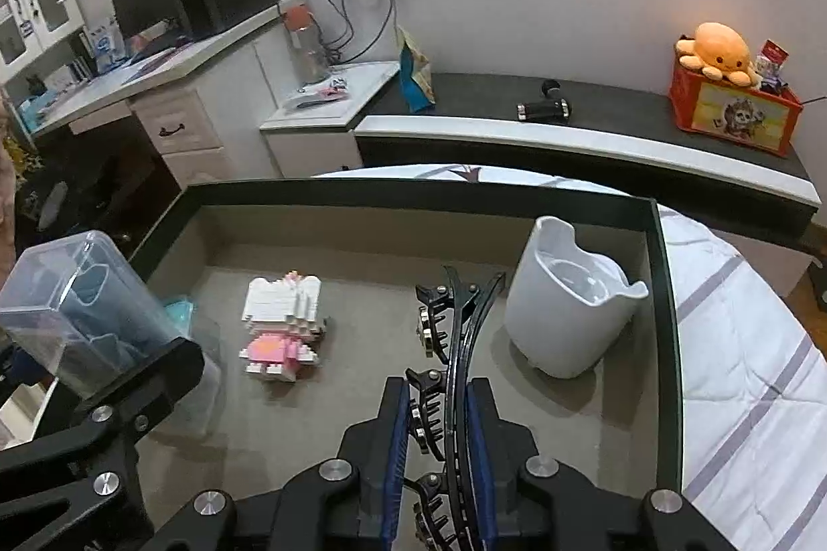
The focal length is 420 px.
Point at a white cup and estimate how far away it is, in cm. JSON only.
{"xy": [566, 298], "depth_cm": 15.0}
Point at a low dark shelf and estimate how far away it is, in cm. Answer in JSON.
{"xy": [610, 118], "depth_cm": 87.3}
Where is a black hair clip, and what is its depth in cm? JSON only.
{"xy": [453, 365], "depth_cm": 12.1}
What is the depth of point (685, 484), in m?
0.139
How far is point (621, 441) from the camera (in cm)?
15.4
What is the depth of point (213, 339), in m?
0.210
